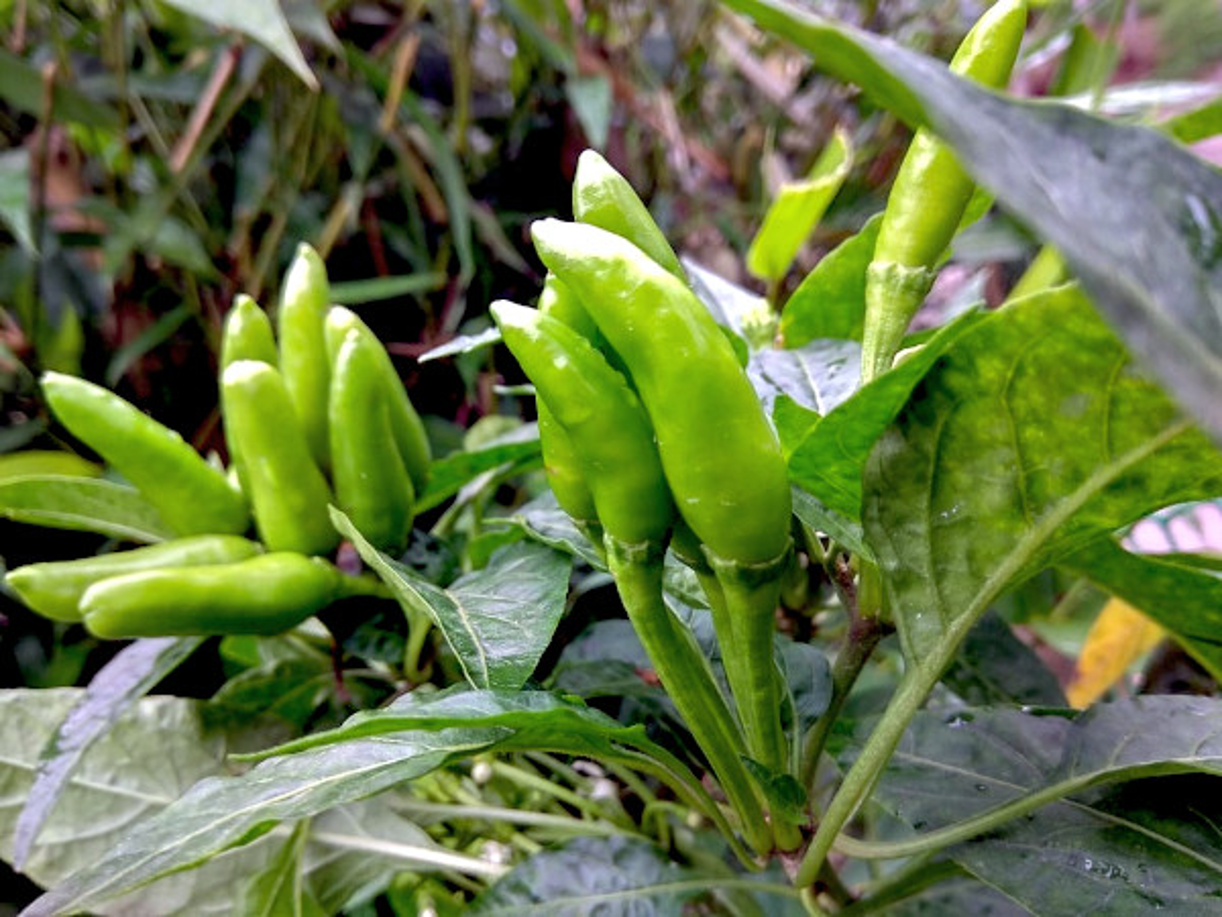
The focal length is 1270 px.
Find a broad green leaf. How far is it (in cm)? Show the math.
Position in the image: (483, 716)
Opposite edges: (247, 757), (638, 728)
Span in pixels = √((638 − 247)² + (757 − 728)²) = 392 px
Physical span ≈ 3.7 cm
Distance = focal length × physical span ÷ span in pixels = 1270 × 3.7 ÷ 392 = 12.0 cm
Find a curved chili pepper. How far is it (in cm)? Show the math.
Position in the image: (218, 598)
Opposite edges: (82, 612), (377, 587)
Span in pixels = √((377 − 82)² + (612 − 587)²) = 296 px
Physical span ≈ 3.6 cm
Distance = focal length × physical span ÷ span in pixels = 1270 × 3.6 ÷ 296 = 15.4 cm
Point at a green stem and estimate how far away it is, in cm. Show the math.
Position in the image: (687, 679)
Opposite edges: (609, 536), (768, 846)
Span in pixels = √((768 − 609)² + (846 − 536)²) = 348 px
Physical span ≈ 3.7 cm
Distance = focal length × physical span ÷ span in pixels = 1270 × 3.7 ÷ 348 = 13.5 cm
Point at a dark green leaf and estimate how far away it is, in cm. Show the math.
Position in the image: (1019, 463)
Opposite edges: (889, 581), (1129, 365)
Span in pixels = √((1129 − 889)² + (581 − 365)²) = 323 px
Physical span ≈ 2.9 cm
Distance = focal length × physical span ÷ span in pixels = 1270 × 2.9 ÷ 323 = 11.4 cm
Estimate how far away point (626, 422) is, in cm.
11.6
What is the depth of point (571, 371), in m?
0.11
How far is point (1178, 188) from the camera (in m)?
0.09
